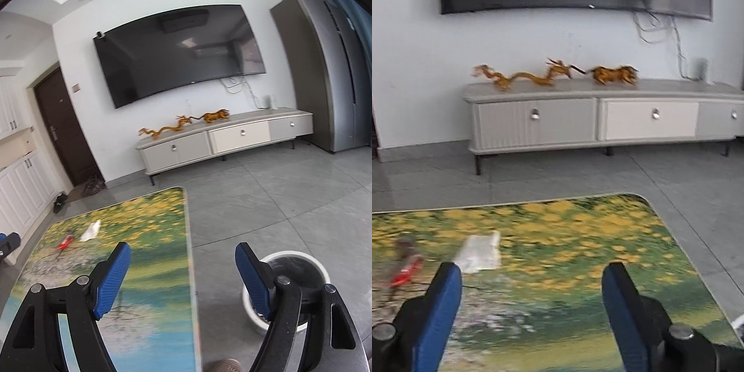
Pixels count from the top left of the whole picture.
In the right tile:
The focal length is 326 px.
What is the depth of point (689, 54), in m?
1.74
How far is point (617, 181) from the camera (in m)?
1.56
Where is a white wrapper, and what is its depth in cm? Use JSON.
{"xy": [480, 249], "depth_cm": 42.0}
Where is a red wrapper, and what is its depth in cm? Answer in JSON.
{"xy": [404, 268], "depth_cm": 37.9}
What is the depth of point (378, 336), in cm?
7.1
